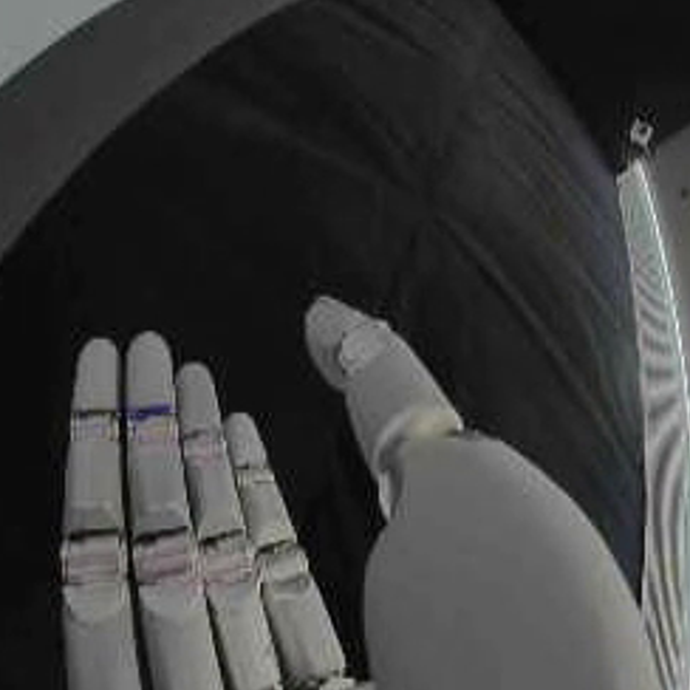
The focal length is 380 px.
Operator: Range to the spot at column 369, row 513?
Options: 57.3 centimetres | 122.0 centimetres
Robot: 57.3 centimetres
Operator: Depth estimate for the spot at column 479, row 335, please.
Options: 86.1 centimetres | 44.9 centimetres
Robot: 86.1 centimetres
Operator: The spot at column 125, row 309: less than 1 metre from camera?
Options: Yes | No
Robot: Yes
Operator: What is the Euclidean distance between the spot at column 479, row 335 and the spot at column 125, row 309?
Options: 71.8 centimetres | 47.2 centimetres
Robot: 71.8 centimetres
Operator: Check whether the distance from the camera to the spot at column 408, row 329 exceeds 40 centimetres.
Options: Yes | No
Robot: Yes
